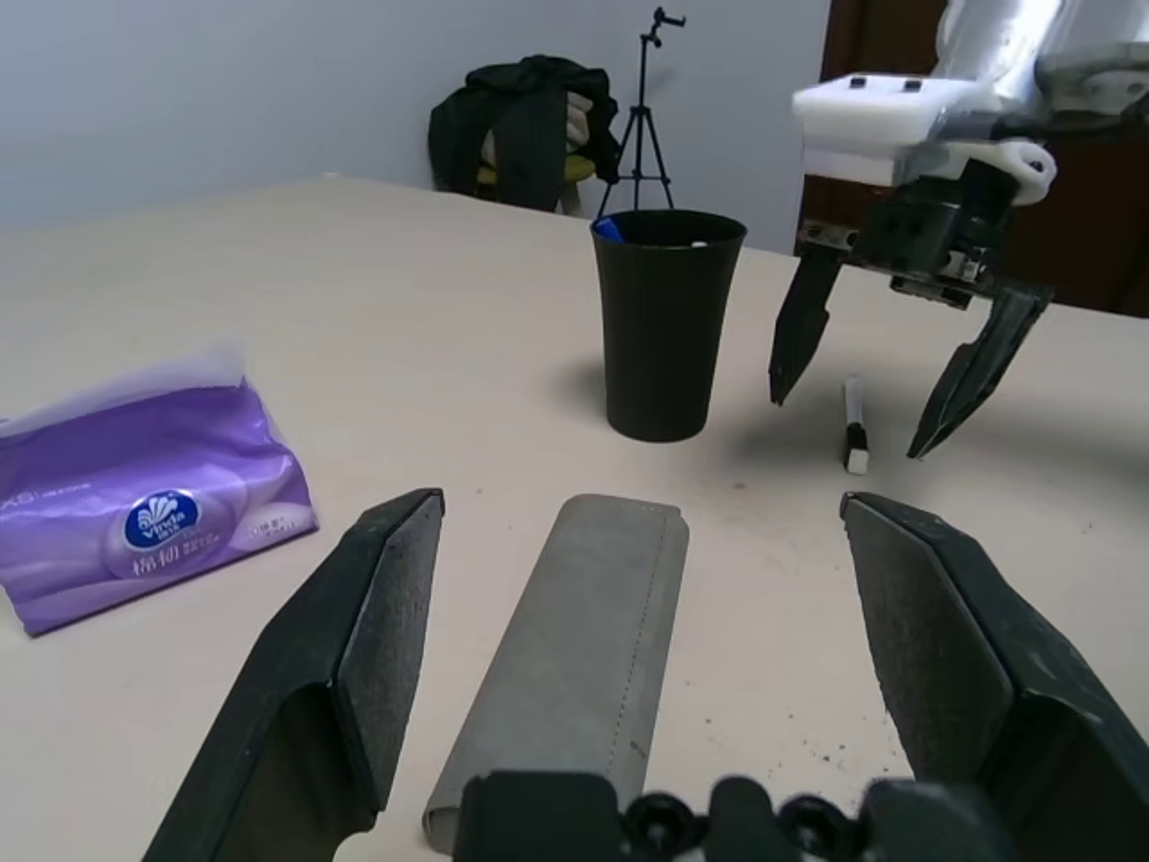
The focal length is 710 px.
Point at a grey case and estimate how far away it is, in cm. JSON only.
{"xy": [571, 686], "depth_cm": 22.5}
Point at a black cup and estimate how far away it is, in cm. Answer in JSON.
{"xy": [668, 261], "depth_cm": 33.9}
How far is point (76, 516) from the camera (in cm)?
26.6
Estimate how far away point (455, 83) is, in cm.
172.6
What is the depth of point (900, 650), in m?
0.097
